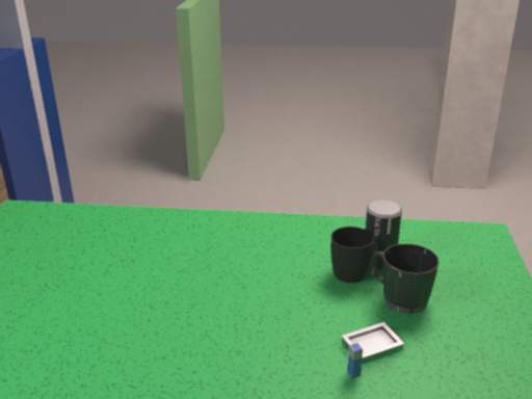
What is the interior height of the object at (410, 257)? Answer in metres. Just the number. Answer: 0.084
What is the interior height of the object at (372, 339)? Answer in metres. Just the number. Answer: 0.008
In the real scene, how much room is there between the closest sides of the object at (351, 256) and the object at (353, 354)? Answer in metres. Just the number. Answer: 0.216
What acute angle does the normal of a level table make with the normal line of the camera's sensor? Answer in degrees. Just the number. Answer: 62
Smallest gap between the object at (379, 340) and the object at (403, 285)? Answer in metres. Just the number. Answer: 0.054
